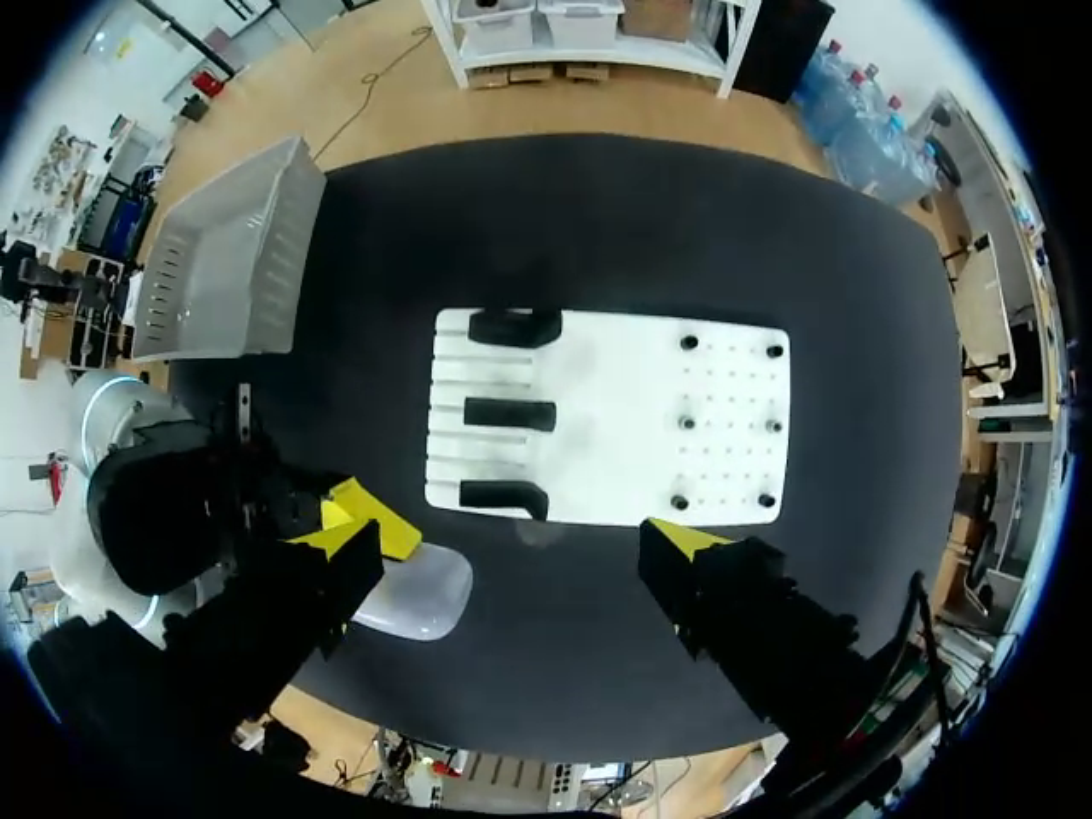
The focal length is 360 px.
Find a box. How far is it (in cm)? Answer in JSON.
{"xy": [232, 256], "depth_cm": 34.0}
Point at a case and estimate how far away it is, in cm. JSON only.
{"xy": [422, 596], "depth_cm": 10.6}
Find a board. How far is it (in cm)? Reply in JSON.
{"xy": [615, 429], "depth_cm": 26.0}
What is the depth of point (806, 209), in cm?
24.2
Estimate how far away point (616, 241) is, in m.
0.271
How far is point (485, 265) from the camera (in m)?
0.286
